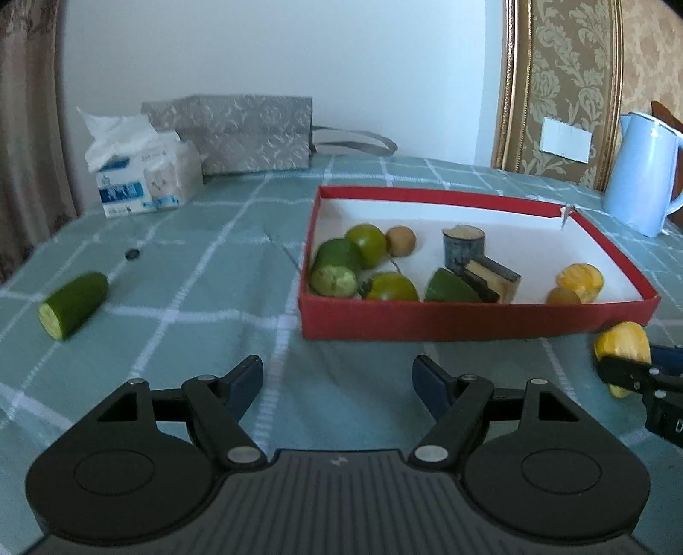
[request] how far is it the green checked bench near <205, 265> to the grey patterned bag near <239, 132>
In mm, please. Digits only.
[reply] 292
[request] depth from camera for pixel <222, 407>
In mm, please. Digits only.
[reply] 79
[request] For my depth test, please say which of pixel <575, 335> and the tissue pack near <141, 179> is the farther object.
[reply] tissue pack near <141, 179>
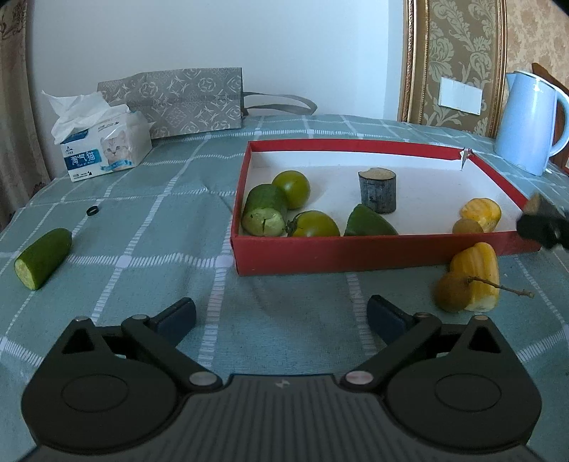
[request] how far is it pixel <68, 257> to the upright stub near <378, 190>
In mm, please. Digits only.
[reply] 297
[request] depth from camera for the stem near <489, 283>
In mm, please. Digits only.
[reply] 132
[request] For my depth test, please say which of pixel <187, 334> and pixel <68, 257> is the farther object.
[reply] pixel <68, 257>
